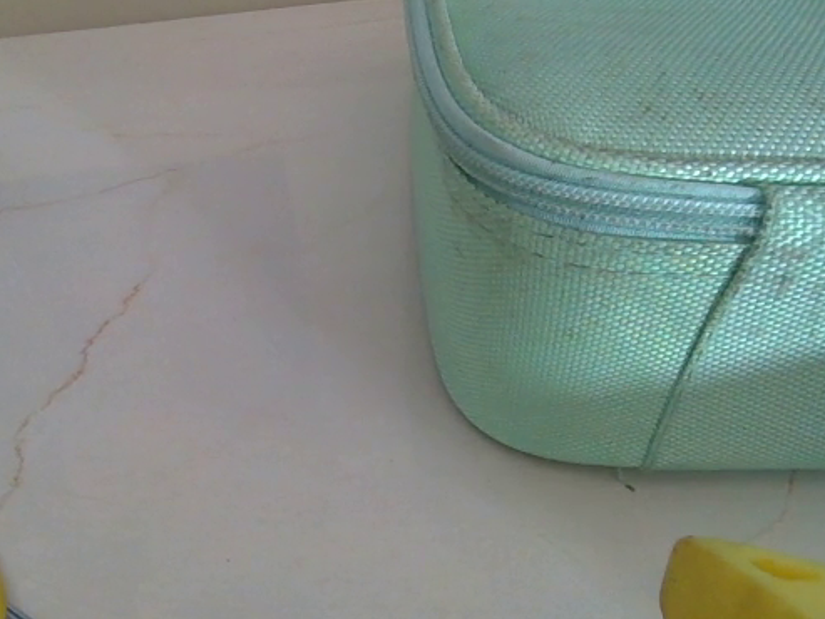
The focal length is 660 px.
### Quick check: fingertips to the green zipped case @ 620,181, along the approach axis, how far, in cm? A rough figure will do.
5 cm

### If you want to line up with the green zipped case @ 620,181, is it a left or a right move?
right

